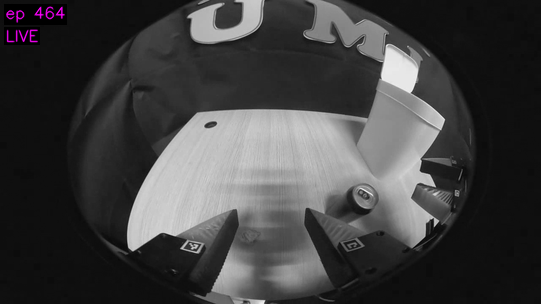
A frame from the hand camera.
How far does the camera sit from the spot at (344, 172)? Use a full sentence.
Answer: The range from the camera to the spot at (344, 172) is 314 millimeters.
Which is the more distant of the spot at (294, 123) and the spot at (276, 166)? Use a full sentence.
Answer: Of the two, the spot at (294, 123) and the spot at (276, 166), the farther is the spot at (294, 123).
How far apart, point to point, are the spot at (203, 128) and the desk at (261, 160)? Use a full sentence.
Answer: As the crow flies, the spot at (203, 128) to the desk at (261, 160) is 297 millimeters.
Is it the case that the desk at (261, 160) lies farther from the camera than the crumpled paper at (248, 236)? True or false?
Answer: True
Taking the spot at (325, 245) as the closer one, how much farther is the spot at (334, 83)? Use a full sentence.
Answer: Depth-wise, the spot at (334, 83) exceeds the spot at (325, 245) by 352 millimeters.
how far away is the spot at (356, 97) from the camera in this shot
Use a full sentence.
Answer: Looking through the camera, the spot at (356, 97) is about 466 millimeters away.
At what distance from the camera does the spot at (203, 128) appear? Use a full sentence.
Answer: From where the picture was taken, the spot at (203, 128) is about 472 millimeters away.
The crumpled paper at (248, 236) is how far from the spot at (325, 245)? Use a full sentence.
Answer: A straight line from the spot at (325, 245) to the crumpled paper at (248, 236) would be 170 millimeters long.
